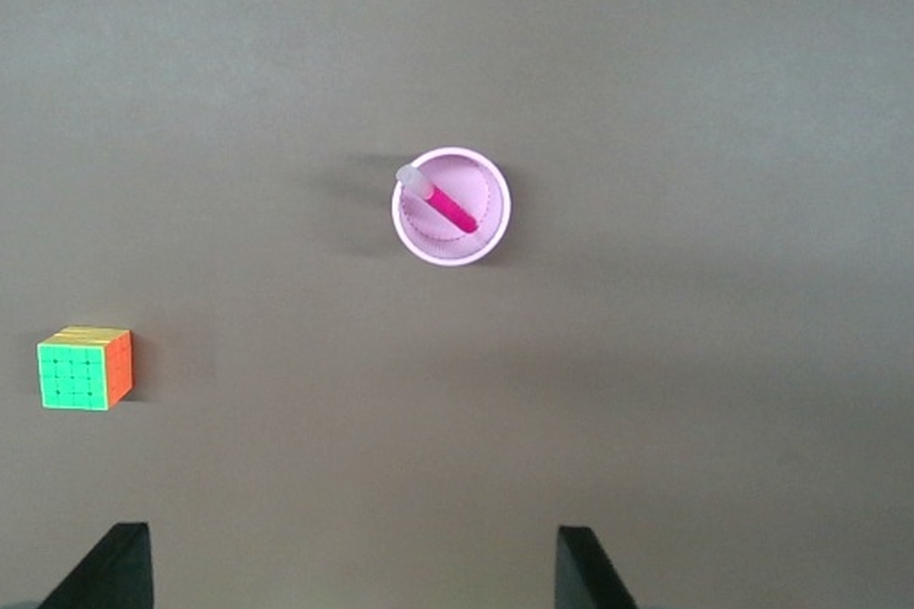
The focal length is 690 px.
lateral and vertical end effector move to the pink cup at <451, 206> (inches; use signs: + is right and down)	2, -4
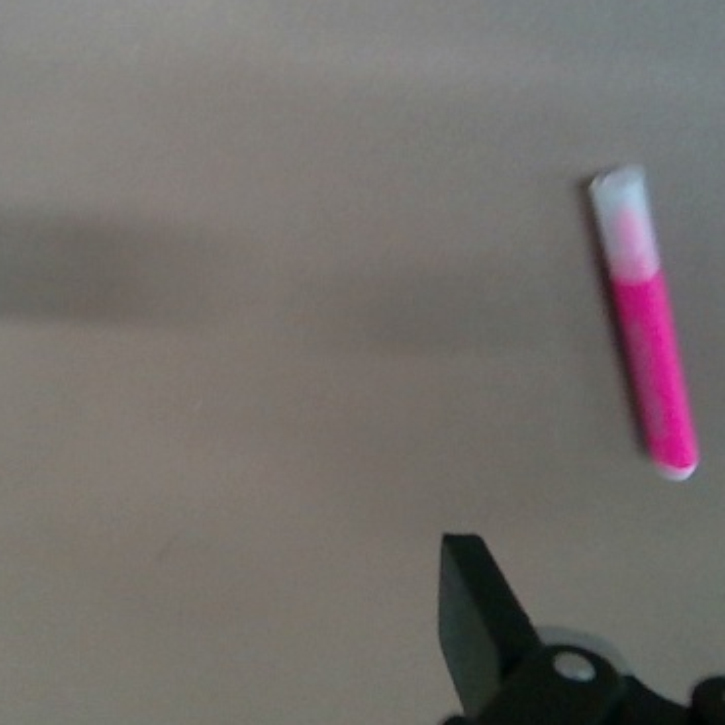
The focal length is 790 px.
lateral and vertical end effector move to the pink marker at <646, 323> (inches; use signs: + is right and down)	6, -2
